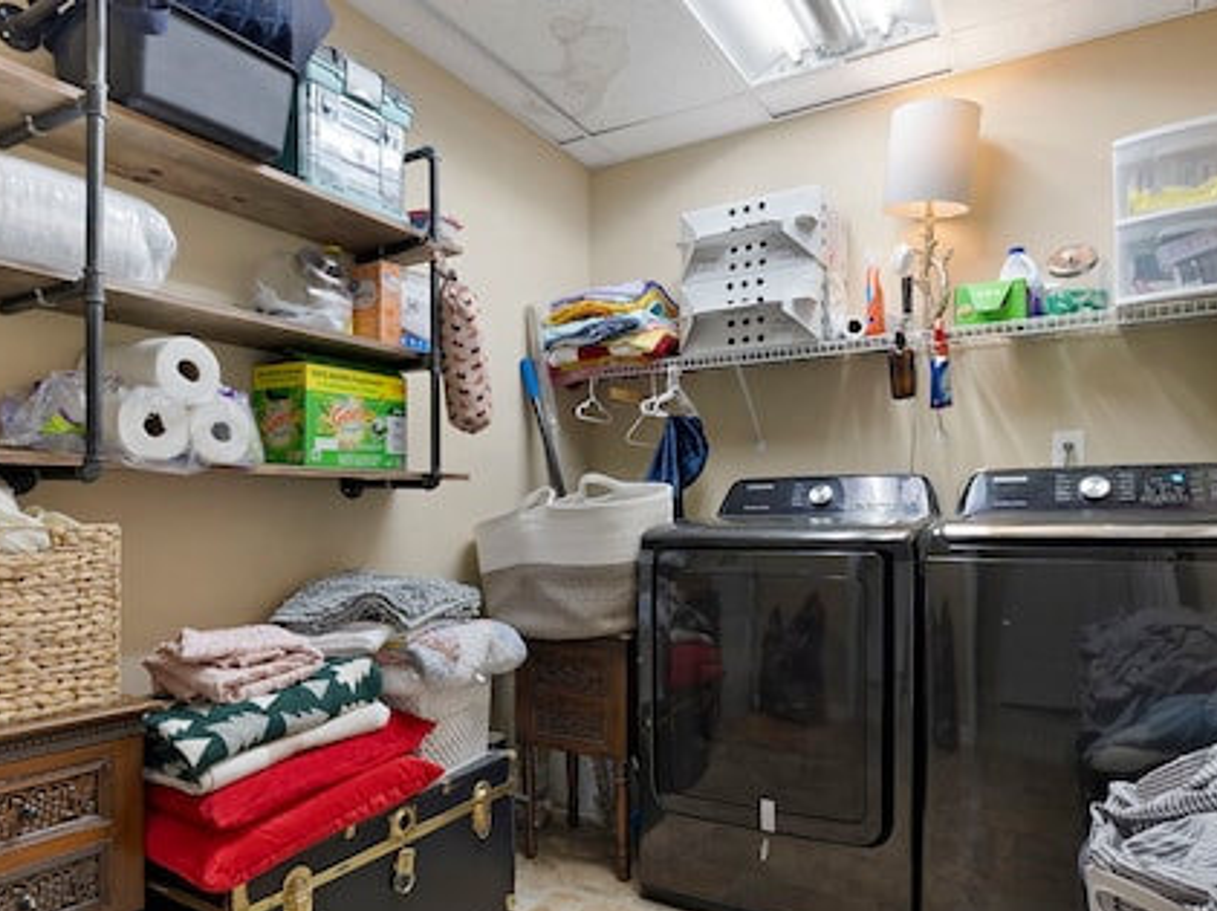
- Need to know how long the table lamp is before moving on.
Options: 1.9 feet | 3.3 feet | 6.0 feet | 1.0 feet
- 1.9 feet
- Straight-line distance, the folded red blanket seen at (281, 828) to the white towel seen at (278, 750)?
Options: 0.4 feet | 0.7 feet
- 0.4 feet
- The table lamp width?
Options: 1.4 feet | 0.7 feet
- 0.7 feet
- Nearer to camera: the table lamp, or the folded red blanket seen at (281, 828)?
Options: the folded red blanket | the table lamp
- the folded red blanket
